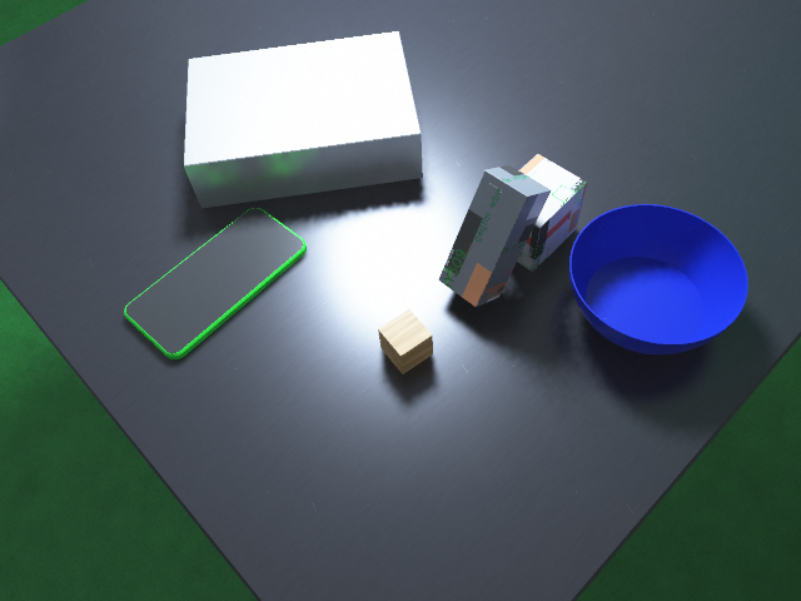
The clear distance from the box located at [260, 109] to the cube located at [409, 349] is 0.162 m.
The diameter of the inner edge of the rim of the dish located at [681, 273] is 0.129 m.
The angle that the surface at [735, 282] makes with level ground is 75 degrees.
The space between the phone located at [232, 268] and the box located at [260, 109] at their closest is 0.013 m.
